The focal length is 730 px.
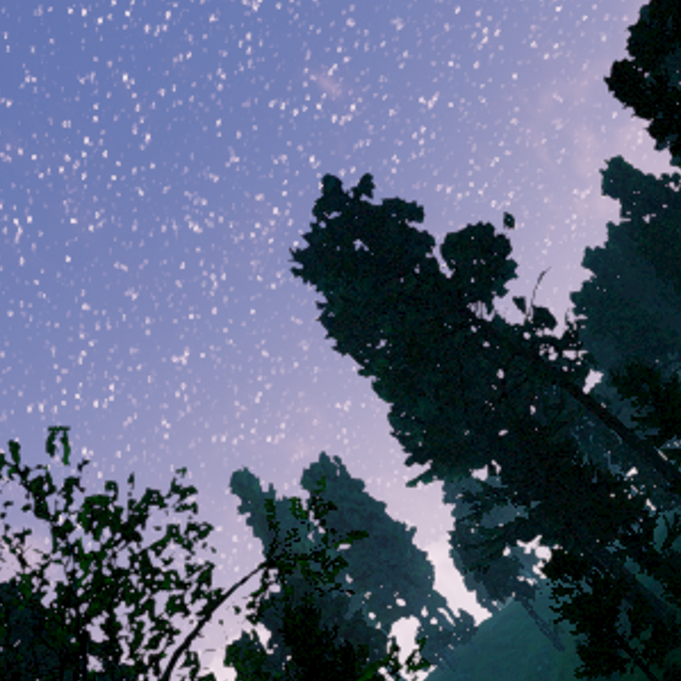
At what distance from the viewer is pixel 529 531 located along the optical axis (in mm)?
70452

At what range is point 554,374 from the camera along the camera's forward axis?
63926 mm

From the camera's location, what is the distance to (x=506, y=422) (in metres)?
76.5

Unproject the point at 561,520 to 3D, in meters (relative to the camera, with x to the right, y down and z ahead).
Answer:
(21.52, 17.65, 66.91)

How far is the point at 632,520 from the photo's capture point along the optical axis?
61503 millimetres

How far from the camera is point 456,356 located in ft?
250

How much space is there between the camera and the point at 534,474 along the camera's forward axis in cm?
6861

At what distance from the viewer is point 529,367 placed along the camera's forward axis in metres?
64.4

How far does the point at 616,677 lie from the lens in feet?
225

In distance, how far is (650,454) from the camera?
65.8 meters
